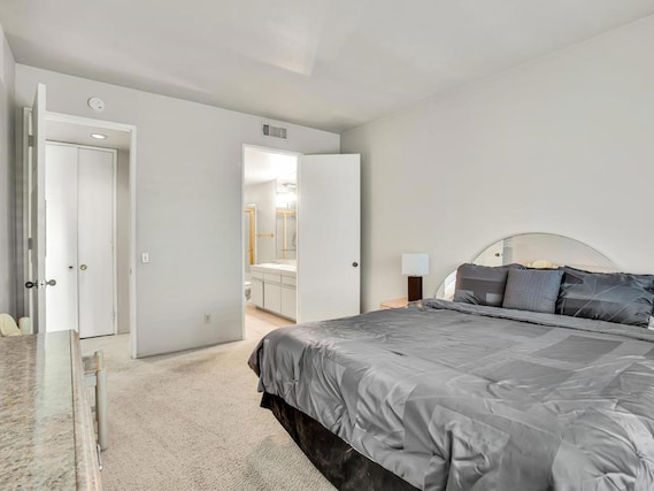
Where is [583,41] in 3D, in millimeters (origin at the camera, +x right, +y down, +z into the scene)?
(1962, -1557, 2805)

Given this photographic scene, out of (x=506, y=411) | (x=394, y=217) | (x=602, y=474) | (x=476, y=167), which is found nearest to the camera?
(x=602, y=474)

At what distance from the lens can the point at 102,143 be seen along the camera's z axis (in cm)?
459

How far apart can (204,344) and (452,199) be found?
310 centimetres

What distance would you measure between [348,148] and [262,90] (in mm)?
1695

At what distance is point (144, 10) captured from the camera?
249 centimetres

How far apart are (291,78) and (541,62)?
215cm

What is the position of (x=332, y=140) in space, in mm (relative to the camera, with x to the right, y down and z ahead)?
(84, -1459, 5198)

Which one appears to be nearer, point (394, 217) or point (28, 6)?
point (28, 6)

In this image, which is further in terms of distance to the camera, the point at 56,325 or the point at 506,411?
the point at 56,325

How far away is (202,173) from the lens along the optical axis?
4.15m

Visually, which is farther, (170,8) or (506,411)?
(170,8)

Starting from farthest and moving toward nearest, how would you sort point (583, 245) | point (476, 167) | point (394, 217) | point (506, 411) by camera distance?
point (394, 217) > point (476, 167) > point (583, 245) > point (506, 411)

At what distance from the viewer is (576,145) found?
2.87 metres

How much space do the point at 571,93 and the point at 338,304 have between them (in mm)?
3190

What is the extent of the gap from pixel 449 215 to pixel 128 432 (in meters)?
3.26

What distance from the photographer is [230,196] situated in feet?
14.2

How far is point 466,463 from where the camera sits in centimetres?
117

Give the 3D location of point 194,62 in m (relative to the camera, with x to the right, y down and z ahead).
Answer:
(-1.12, -1.55, 3.18)

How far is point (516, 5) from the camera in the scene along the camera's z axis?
238cm

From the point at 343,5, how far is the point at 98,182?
3.90 meters

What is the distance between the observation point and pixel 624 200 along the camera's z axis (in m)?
2.63

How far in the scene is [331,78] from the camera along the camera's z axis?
3457 mm
